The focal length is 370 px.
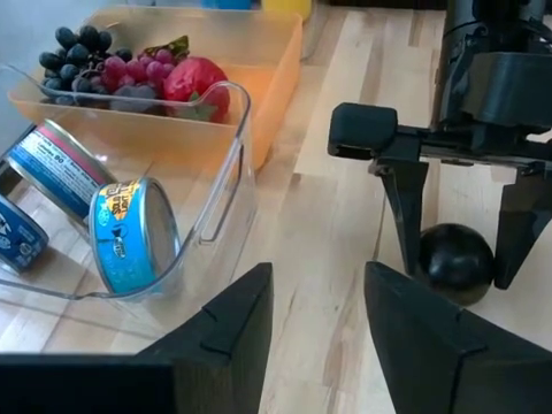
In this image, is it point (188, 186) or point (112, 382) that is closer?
point (112, 382)

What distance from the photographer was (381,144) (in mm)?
220

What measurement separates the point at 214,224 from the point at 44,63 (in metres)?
0.28

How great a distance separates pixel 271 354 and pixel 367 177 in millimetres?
176

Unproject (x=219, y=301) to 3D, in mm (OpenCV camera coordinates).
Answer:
(-12, 20, 78)

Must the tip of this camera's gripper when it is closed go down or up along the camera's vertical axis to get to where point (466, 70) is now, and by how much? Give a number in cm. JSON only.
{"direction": "up", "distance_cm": 10.1}

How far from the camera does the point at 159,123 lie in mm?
323

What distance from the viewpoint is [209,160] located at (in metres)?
0.34

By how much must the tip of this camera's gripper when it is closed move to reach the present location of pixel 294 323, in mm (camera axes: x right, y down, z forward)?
(0, 63, 156)

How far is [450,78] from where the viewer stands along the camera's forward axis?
8.83 inches

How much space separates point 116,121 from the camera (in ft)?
1.10

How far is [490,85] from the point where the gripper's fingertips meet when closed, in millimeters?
132

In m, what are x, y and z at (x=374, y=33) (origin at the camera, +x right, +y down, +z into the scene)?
(0.128, -0.225, 0.480)

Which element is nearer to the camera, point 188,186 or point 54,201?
point 54,201

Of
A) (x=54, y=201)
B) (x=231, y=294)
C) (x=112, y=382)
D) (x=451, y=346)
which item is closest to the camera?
(x=112, y=382)

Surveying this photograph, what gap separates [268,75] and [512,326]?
0.35 m

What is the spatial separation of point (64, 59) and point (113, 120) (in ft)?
0.35

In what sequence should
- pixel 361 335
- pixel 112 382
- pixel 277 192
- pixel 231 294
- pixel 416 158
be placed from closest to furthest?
pixel 112 382, pixel 231 294, pixel 416 158, pixel 361 335, pixel 277 192

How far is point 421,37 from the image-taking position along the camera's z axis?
46.5 cm

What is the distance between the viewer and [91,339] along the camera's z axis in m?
0.28

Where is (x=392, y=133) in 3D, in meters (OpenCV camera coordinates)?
(0.069, -0.043, 0.219)

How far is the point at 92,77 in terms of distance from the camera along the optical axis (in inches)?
15.10

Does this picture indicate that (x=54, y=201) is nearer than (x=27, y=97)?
Yes

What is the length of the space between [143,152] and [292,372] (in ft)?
0.80

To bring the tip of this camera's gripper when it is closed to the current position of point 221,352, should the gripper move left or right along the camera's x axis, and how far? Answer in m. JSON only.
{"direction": "left", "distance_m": 0.022}

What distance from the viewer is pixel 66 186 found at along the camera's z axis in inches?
11.03

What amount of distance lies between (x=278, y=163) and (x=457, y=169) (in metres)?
0.16
